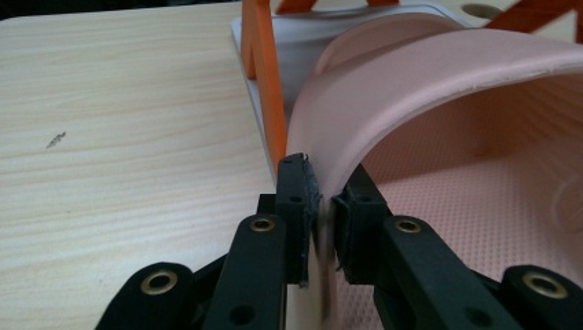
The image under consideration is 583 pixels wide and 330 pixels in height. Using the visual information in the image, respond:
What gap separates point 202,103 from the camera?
0.229 m

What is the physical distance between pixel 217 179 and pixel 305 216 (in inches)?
4.50

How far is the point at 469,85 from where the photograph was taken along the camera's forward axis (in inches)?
3.02

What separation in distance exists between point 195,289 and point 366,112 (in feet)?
0.206

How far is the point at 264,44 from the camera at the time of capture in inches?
5.76

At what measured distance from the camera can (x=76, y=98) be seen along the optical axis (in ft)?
0.764

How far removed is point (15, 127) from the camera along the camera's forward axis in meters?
0.210

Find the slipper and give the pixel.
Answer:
(446, 103)

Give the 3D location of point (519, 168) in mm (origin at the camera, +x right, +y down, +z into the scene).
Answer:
(120, 2, 157)

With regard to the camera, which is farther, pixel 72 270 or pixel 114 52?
pixel 114 52

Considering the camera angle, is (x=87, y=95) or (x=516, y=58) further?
(x=87, y=95)

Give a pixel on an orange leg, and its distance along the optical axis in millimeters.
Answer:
(266, 83), 151 millimeters

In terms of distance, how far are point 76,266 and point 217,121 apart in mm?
120

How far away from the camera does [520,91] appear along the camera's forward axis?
142 millimetres

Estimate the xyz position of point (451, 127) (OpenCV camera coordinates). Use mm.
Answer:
(94, -22, 174)

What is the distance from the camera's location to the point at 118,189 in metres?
0.176

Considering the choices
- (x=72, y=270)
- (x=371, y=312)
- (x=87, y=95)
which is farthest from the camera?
(x=87, y=95)

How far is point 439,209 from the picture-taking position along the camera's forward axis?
0.160 metres

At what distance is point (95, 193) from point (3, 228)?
45 mm
